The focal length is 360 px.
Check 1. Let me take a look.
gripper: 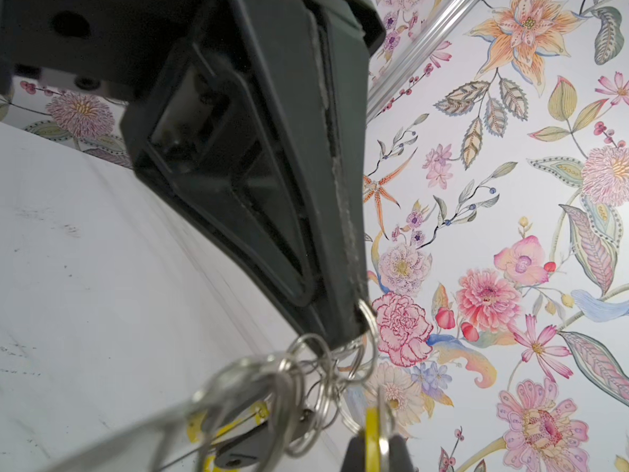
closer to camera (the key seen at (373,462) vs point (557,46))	The key seen at (373,462).
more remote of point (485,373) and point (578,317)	Point (485,373).
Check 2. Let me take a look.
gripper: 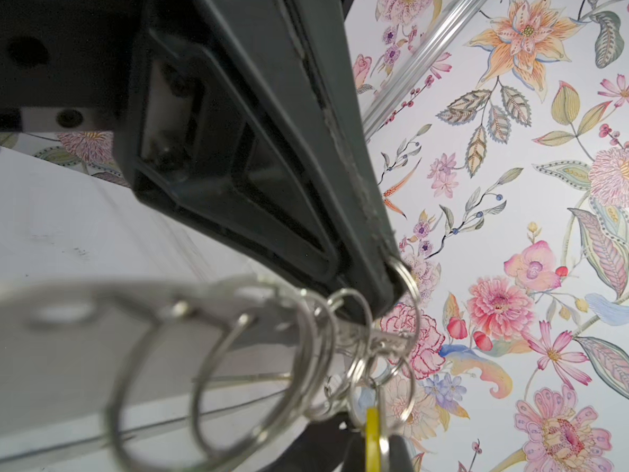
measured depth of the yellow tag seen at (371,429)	3.3 in.
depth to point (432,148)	30.5 in.
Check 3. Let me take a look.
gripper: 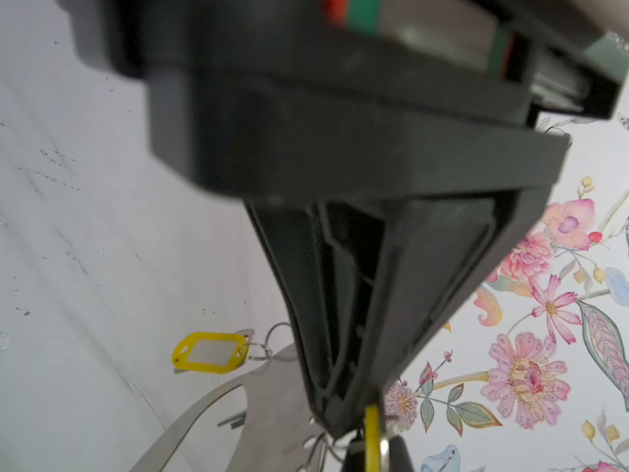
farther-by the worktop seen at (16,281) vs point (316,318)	9.6 in.
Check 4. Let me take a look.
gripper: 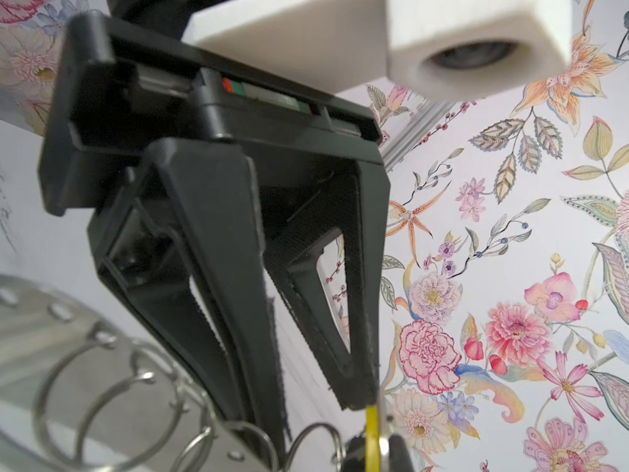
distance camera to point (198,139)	3.8 in.
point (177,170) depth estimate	3.4 in.
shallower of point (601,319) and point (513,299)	Point (601,319).
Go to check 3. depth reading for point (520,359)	22.5 in.
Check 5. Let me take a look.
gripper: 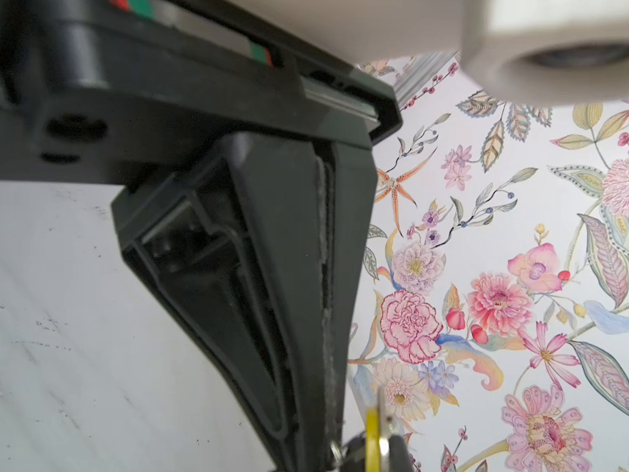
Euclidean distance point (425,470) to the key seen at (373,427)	27.7 in.
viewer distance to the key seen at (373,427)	3.3 in.
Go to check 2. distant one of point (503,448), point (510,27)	Point (510,27).
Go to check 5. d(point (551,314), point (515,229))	6.4 in.
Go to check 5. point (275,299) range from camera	3.3 in.
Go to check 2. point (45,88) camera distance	3.8 in.
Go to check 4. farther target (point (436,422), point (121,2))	Point (436,422).
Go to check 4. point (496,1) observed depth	2.4 in.
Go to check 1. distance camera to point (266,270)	3.9 in.
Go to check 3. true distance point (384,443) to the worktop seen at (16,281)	14.5 in.
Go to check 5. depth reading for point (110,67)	2.4 in.
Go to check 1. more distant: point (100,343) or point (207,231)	Point (100,343).
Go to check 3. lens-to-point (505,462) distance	22.2 in.
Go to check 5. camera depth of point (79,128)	2.8 in.
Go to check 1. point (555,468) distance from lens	19.5 in.
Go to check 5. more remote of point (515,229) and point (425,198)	Point (425,198).
